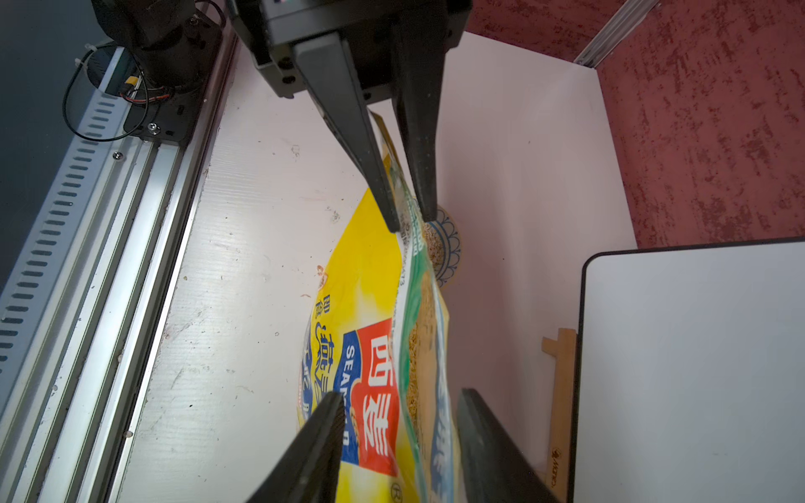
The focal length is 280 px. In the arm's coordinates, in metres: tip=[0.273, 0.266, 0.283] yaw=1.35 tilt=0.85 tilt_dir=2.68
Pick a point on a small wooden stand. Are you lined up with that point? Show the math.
Small wooden stand: at (560, 348)
Spot straight below the gripper: (376, 392)
Gap right in the picture ≈ 0.272 m
Gap up in the picture ≈ 0.027 m
Picture right, in the arm's axes = (cos(yaw), sin(yaw)) = (cos(1.35), sin(1.35)) = (0.219, 0.976)
Picture up, in the arm's axes = (-sin(yaw), cos(yaw)) = (-0.976, 0.219)
Move = gap right × picture right + gap up × picture up = 0.272 × (0.219, 0.976) + 0.027 × (-0.976, 0.219) = (0.033, 0.271) m
Target = tip + move = (0.273, 0.266) + (0.033, 0.271) = (0.306, 0.537) m
Distance to move = √(0.033² + 0.271²) = 0.273 m
Lined up (within 0.02 m)? 0.273 ≥ 0.02, so no
